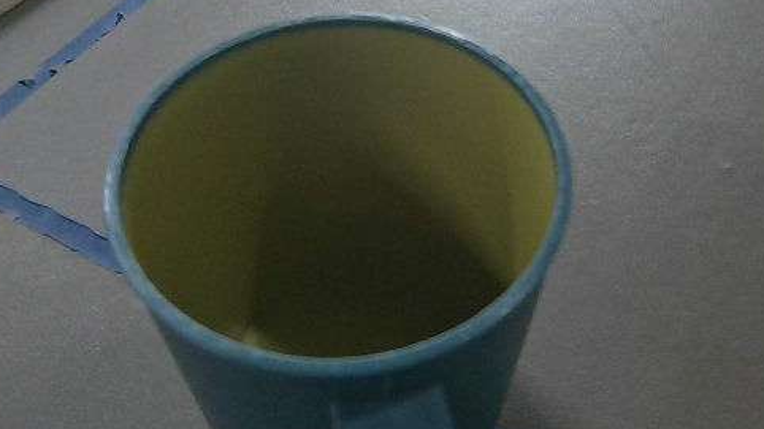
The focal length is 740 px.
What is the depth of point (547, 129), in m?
0.135
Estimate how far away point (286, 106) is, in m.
0.163
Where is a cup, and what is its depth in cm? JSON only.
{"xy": [360, 155], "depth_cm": 17.4}
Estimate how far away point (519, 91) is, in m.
0.141
